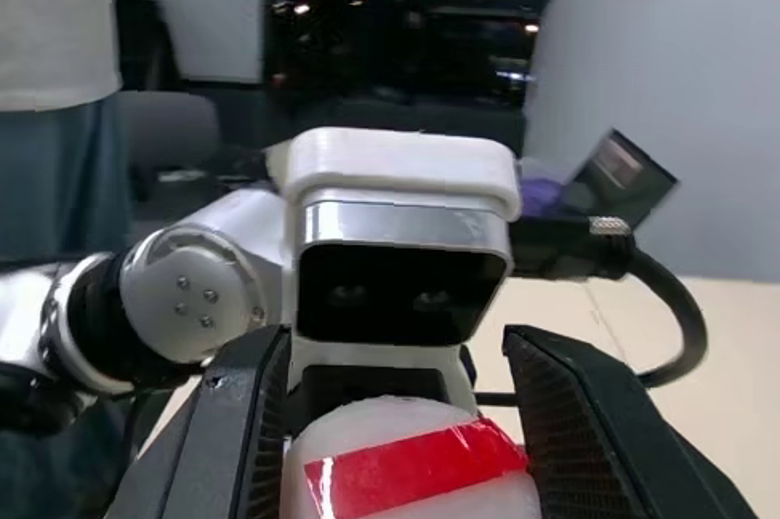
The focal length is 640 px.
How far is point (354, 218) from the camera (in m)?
0.12
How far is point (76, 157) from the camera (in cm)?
87.5
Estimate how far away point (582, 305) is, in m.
0.63
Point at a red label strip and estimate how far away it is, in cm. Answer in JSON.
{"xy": [359, 484], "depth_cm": 8.9}
